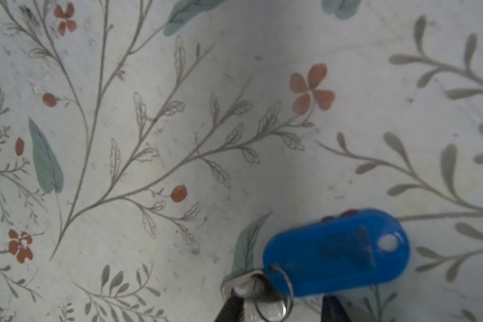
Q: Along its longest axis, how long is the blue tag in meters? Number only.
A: 0.049
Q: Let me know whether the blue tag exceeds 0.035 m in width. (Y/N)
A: N
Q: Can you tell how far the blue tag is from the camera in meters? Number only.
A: 0.089
